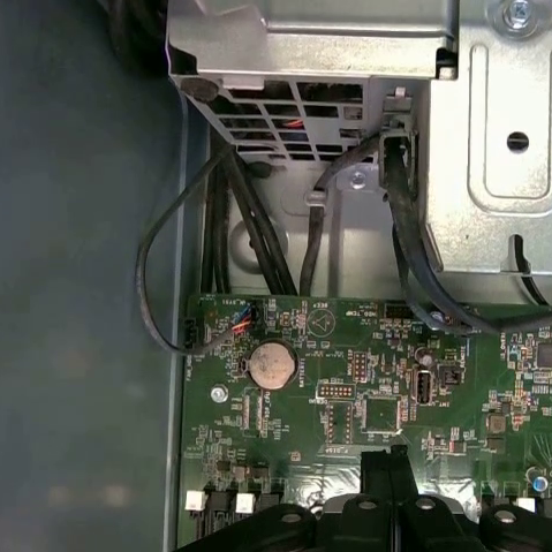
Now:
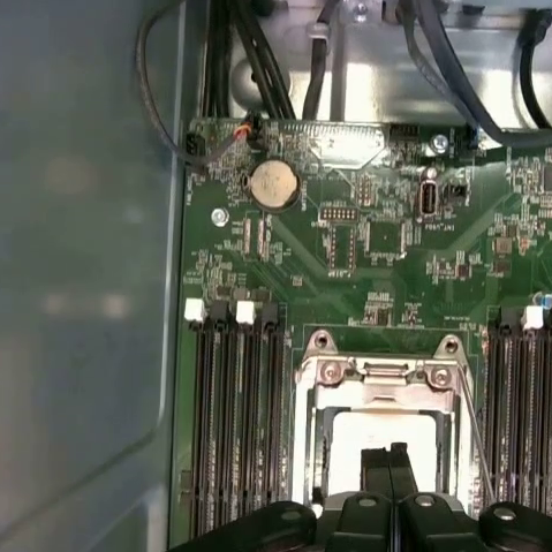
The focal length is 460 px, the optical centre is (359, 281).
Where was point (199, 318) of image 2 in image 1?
[200, 508]
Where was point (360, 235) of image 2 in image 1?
[356, 412]
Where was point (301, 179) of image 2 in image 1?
[299, 357]
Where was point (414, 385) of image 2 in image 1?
out of view
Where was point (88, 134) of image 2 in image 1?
[90, 391]
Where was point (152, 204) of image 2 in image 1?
[153, 401]
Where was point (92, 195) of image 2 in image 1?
[95, 445]
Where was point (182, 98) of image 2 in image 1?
[181, 278]
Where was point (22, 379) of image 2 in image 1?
out of view
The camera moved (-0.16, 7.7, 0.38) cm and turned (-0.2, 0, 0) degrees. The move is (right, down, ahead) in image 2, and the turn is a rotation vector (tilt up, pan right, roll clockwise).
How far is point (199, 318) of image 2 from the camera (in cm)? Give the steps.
Same point in image 1: (200, 508)
Lens distortion: small
Corrected for the turn = (200, 508) rotated by (0.2, 0, 0) degrees = (200, 506)
Parallax in y = 506 - 318 = 188 px
Pixels from centre = 506 - 281 = 225 px
Depth = (focal length · move down - pixels from centre · move ahead) / parallax = (460 · 7.7 - 225 · 0.38) / 188 = (3542 - 85.5) / 188 = 3456.5 / 188 = 18.4 cm
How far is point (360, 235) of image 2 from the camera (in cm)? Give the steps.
Same point in image 1: (356, 412)
Lens distortion: small
Corrected for the turn = (356, 412) rotated by (0.2, 0, 0) degrees = (356, 410)
Parallax in y = 410 - 235 = 175 px
Pixels from centre = 410 - 281 = 129 px
Depth = (focal length · move down - pixels from centre · move ahead) / parallax = (460 · 7.7 - 129 · 0.38) / 175 = (3542 - 49.02) / 175 = 3492.98 / 175 = 20.0 cm
